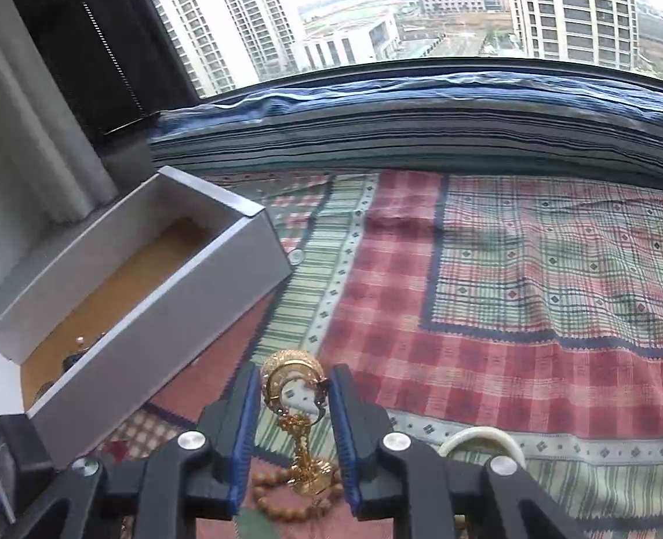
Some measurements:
real distance the folded striped blanket near (443,133) to the open white box near (159,318) (inches) = 17.3
the folded striped blanket near (443,133) camera depth (inches) = 18.4
far object point (514,157) vs point (434,378) = point (514,157)
point (346,139)–point (55,232) distance (inches) = 37.3
the open white box near (159,318) camera distance (inches) = 13.0
camera range to point (90,46) (inches) = 26.3
point (184,323) range from camera (inches) = 14.0
point (55,232) distance from viewpoint (inches) = 34.2
